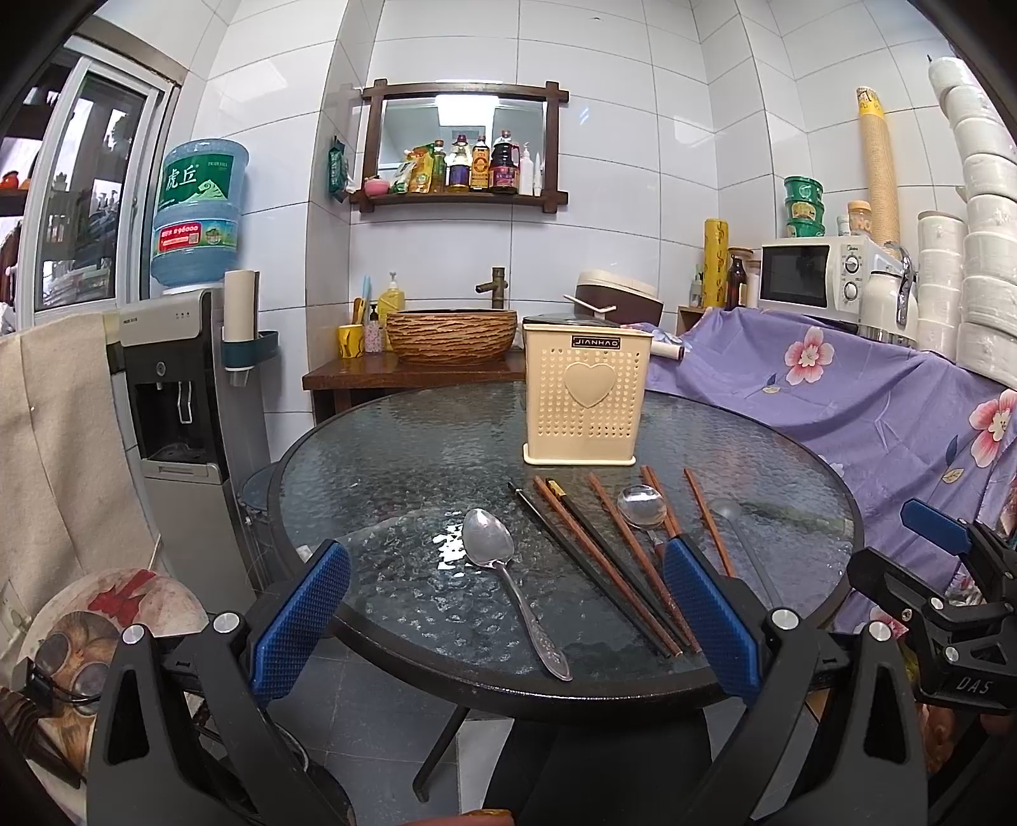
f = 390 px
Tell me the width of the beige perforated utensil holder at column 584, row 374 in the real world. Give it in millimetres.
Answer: 132
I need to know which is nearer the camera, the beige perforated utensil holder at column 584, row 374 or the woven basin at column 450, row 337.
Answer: beige perforated utensil holder
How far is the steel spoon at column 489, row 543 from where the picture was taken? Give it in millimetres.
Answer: 279
